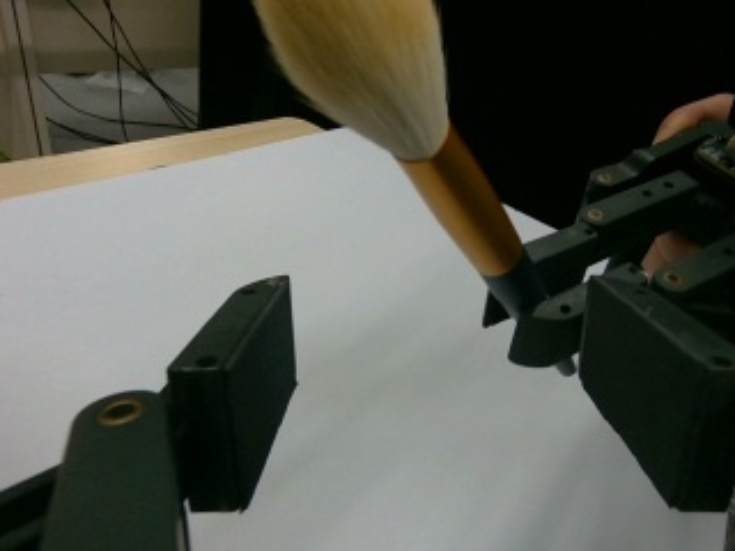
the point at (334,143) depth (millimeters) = 598
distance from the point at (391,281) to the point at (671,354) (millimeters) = 325
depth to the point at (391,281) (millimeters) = 396
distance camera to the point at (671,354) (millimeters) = 71
